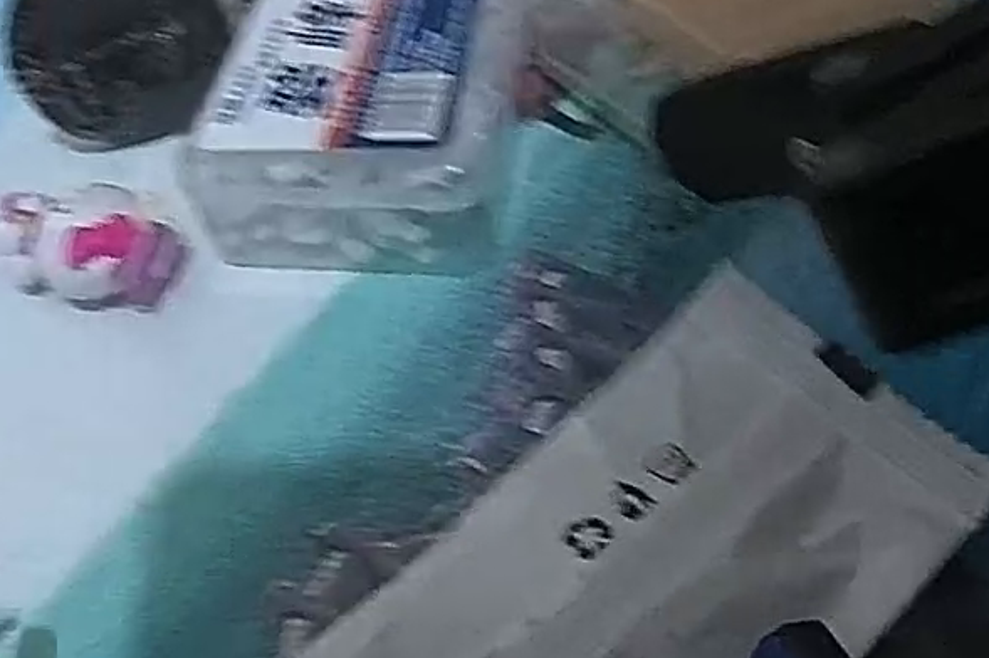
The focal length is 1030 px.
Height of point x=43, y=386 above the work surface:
0 cm
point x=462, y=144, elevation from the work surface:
2 cm
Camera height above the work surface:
13 cm
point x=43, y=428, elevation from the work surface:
0 cm
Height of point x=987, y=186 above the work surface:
7 cm
